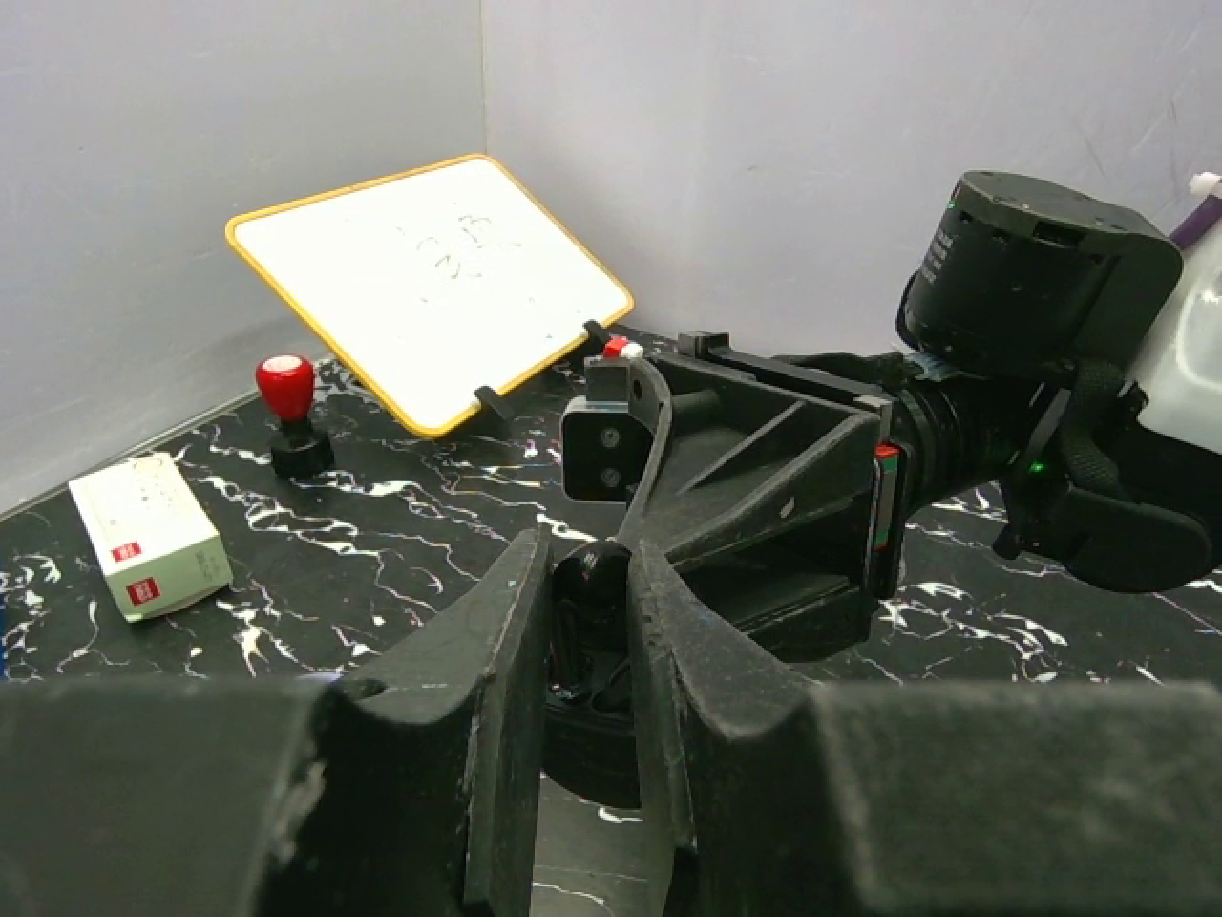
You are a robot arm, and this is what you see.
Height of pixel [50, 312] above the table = 10 cm
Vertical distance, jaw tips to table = 19 cm
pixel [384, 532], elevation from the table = 0 cm
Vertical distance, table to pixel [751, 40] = 25 cm
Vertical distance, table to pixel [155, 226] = 13 cm
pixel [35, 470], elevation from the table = 0 cm
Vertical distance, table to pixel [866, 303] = 6 cm
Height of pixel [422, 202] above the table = 12 cm
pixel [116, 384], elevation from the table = 3 cm
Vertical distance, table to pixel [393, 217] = 12 cm
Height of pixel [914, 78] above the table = 23 cm
